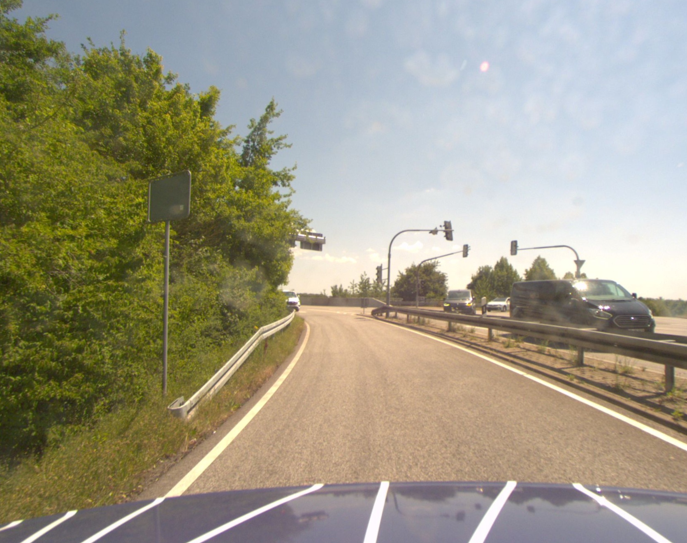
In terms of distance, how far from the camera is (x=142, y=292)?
16.8ft

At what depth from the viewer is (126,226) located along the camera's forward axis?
5767 millimetres

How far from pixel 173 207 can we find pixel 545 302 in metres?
10.6

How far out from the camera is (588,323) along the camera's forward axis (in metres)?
9.62

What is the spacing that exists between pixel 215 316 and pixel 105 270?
4.91 meters

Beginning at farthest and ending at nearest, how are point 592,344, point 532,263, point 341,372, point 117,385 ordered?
point 532,263, point 341,372, point 117,385, point 592,344

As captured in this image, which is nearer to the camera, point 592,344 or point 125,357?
point 125,357

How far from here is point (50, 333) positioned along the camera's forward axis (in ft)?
14.9

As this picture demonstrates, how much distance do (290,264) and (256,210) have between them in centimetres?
346

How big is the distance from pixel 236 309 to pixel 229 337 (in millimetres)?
1162

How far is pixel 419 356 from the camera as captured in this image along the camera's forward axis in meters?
9.41

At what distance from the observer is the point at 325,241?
42.4 metres

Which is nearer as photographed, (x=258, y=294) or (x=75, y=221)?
(x=75, y=221)

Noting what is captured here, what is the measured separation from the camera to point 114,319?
4.81 meters

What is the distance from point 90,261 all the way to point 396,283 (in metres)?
49.8

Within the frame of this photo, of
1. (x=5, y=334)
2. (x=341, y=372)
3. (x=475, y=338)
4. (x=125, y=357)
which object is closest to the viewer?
(x=5, y=334)

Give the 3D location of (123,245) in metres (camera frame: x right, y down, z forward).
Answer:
(-3.21, -0.37, 6.01)

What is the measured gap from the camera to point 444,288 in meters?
51.3

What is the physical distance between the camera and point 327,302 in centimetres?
5213

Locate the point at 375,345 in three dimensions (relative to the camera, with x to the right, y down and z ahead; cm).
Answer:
(110, 241, 1202)

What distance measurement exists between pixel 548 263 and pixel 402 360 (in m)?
51.6

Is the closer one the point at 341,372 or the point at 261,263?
the point at 341,372

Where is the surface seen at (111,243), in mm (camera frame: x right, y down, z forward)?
(-3492, -403, 6229)
